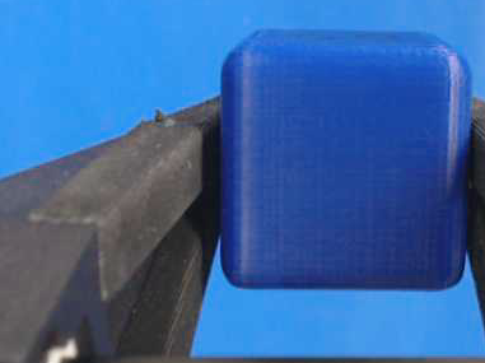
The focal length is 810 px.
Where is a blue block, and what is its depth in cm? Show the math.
Location: (341, 159)
Endpoints: (221, 159), (465, 160)
Apparent size = √((465 - 221)² + (160 - 159)²) = 244 px
Actual size ≈ 4.0 cm
Depth = focal length × actual size / apparent size = 810 × 4.0 / 244 = 13.3 cm
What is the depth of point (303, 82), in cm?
13.2
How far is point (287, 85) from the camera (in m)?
0.132
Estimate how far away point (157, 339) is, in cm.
12.5
